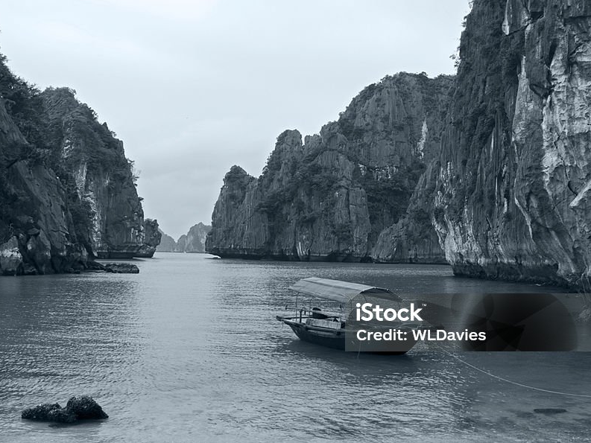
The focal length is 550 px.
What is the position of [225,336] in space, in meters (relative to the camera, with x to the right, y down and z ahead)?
(-4.19, 6.90, 32.26)

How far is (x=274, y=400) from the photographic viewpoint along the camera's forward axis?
63.0 ft

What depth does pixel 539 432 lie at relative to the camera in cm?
1631

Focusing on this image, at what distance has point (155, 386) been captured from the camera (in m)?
20.9

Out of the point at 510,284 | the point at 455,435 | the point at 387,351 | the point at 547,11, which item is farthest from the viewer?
the point at 510,284

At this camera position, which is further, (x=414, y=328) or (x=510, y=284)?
(x=510, y=284)

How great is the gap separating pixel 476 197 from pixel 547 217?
89.0ft

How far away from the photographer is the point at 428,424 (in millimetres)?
16903

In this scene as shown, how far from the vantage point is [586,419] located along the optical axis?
17.6m

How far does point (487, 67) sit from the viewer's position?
238 feet

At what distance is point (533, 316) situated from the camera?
4032 centimetres

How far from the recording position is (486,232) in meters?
73.4

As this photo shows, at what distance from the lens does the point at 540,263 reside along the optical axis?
200 ft

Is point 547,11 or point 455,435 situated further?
point 547,11

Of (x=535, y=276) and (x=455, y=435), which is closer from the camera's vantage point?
(x=455, y=435)

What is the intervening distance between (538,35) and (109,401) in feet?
144

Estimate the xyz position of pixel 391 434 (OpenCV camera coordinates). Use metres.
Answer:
(2.81, 6.24, 15.97)

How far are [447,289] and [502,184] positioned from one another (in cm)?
1524

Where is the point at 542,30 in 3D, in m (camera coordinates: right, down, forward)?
(19.95, -15.44, 45.68)

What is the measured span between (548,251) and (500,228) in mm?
15202

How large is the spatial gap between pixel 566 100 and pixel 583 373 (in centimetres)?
2483

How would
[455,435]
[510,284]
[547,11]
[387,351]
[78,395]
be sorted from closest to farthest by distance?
[455,435]
[78,395]
[387,351]
[547,11]
[510,284]

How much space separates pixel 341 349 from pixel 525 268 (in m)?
45.2
